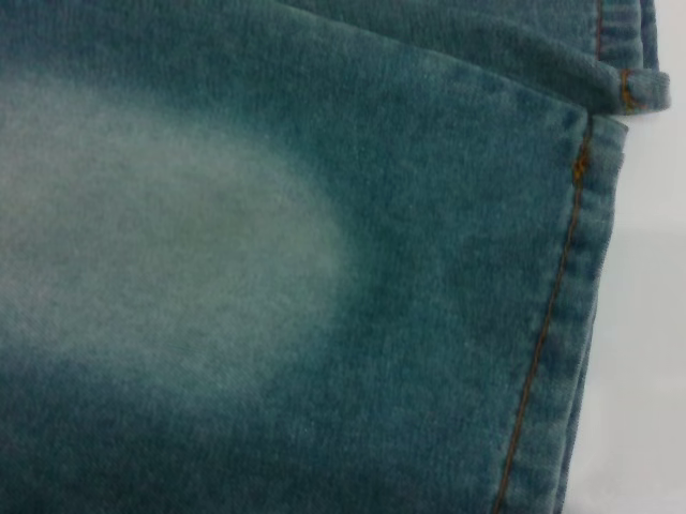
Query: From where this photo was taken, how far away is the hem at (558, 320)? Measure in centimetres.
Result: roughly 21.9 cm
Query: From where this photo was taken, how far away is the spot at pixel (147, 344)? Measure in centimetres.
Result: roughly 20.8 cm
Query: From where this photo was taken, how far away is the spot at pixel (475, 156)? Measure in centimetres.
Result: roughly 23.4 cm
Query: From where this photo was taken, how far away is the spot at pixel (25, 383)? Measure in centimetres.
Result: roughly 19.9 cm
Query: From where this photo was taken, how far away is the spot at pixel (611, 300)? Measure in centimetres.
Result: roughly 22.5 cm
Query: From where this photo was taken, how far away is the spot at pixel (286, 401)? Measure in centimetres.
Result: roughly 20.5 cm
